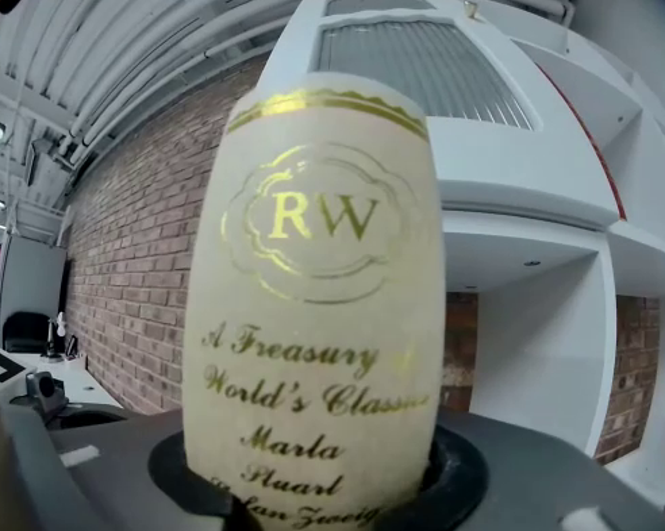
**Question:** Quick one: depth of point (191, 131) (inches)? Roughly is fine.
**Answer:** 29 inches

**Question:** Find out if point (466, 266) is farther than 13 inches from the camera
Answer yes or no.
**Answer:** no

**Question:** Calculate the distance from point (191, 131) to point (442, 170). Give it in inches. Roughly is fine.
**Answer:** 44 inches

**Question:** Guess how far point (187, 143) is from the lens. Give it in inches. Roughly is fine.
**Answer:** 28 inches

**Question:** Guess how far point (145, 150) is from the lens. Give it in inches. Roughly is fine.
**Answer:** 33 inches

